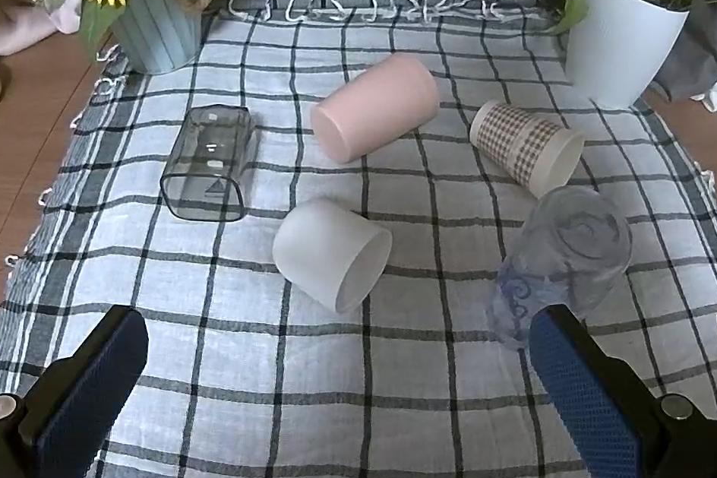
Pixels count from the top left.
real length of the pink cup near (374, 119)? No need to be exact.
Answer: 0.12 metres.
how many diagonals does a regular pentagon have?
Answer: a regular pentagon has five diagonals.
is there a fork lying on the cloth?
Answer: no, there isn't
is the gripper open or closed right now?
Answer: the gripper is open, with its two fingers wide apart.
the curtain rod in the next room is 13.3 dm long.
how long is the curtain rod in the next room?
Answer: the curtain rod is 13.3 dm long.
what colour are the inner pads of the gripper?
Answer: dark blue
